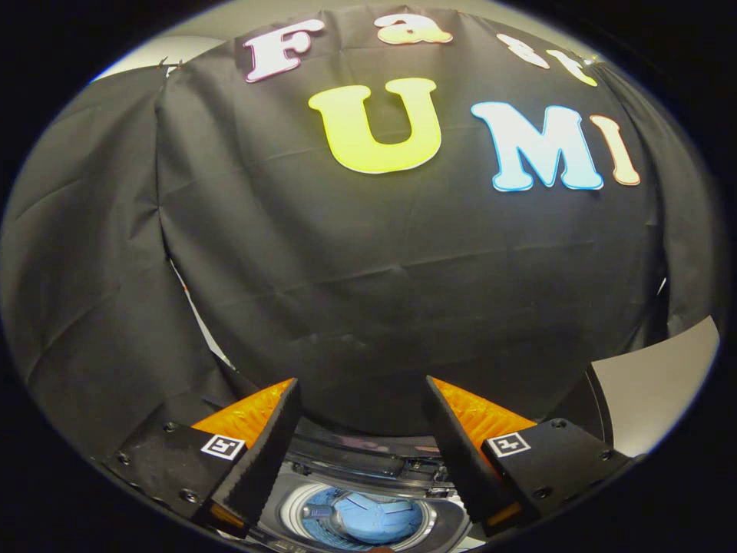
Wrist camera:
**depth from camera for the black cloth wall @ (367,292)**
0.629 m

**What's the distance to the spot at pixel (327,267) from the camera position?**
0.612 m

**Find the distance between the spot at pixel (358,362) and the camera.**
0.659 m

